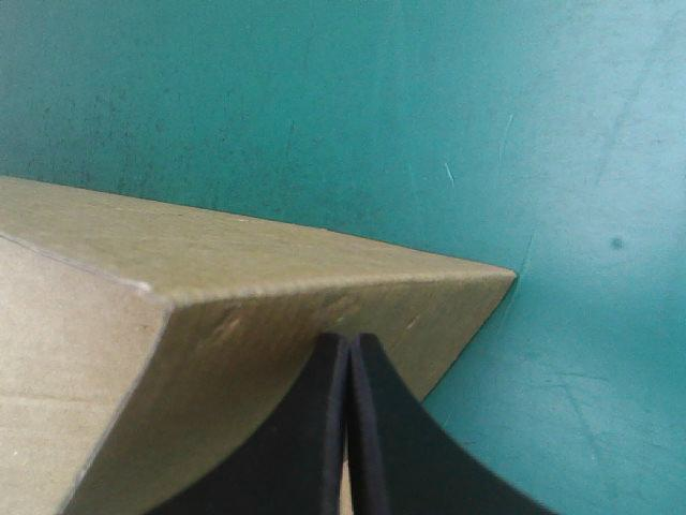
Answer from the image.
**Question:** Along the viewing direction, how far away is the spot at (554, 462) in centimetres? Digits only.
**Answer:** 21.4

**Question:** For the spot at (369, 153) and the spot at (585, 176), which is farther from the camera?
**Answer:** spot at (369, 153)

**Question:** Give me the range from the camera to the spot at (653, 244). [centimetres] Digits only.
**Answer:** 19.8

